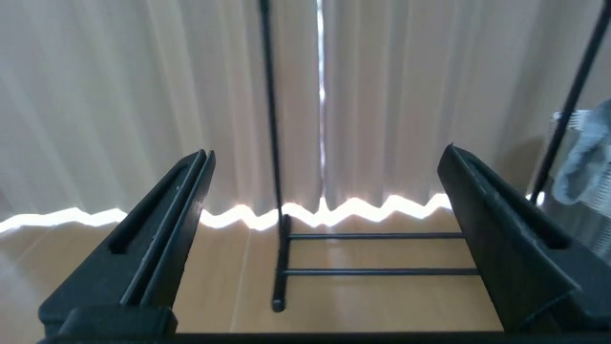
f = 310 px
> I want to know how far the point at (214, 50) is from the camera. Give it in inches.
I'd say 38.6 inches.
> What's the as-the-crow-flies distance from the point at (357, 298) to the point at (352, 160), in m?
Straight line: 0.466 meters.
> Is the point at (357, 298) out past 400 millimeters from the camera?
yes
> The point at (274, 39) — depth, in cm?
The camera is 95.3 centimeters from the point at (274, 39).
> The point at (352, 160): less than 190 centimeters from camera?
yes
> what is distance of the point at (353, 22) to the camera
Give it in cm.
About 92.7 centimeters.
